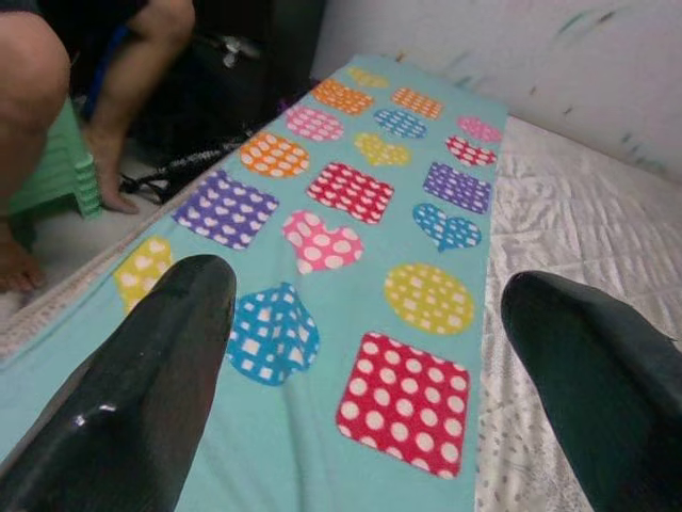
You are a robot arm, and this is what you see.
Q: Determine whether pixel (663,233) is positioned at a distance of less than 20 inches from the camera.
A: No.
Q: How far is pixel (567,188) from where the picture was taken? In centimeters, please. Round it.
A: 105 centimeters.
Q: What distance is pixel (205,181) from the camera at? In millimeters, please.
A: 682 millimeters.
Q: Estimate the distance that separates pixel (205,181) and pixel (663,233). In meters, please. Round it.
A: 1.02 meters.
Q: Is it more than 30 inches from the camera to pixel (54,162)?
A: Yes.
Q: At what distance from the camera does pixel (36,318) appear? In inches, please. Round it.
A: 18 inches.
